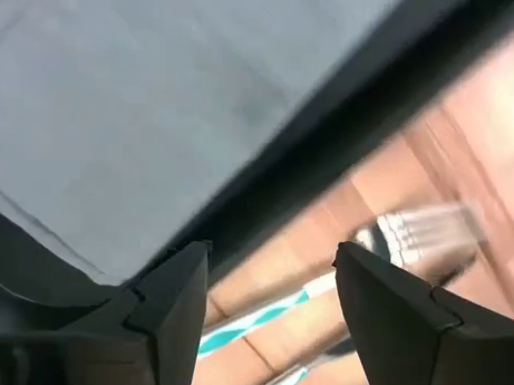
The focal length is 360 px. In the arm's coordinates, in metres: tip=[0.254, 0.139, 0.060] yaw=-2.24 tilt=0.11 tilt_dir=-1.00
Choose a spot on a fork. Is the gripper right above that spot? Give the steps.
Fork: at (426, 228)
Spot straight below the gripper: (263, 202)
Gap right in the image ≈ 0.090 m
Gap up in the image ≈ -0.020 m
Image right, in the arm's axes = (cos(yaw), sin(yaw)) = (cos(-2.24), sin(-2.24)) = (-0.620, -0.784)
Image up, in the arm's axes = (-sin(yaw), cos(yaw)) = (0.784, -0.620)
Move = gap right × image right + gap up × image up = 0.090 × (-0.620, -0.784) + (-0.020) × (0.784, -0.620) = (-0.071, -0.058) m
Target = tip + move = (0.254, 0.139) + (-0.071, -0.058) = (0.183, 0.081) m
Length of the move = √((-0.071)² + (-0.058)²) = 0.092 m
Lined up (within 0.02 m)? 0.092 ≥ 0.02, so no
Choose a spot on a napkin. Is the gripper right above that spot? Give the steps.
Napkin: at (137, 102)
Spot straight below the gripper: (263, 202)
Gap right in the image ≈ -0.055 m
Gap up in the image ≈ 0.047 m
Image right, in the arm's axes = (cos(yaw), sin(yaw)) = (cos(-2.24), sin(-2.24)) = (-0.620, -0.784)
Image up, in the arm's axes = (-sin(yaw), cos(yaw)) = (0.784, -0.620)
Move = gap right × image right + gap up × image up = -0.055 × (-0.620, -0.784) + 0.047 × (0.784, -0.620) = (0.071, 0.014) m
Target = tip + move = (0.254, 0.139) + (0.071, 0.014) = (0.325, 0.153) m
Length of the move = √(0.071² + 0.014²) = 0.072 m
Lined up (within 0.02 m)? 0.072 ≥ 0.02, so no
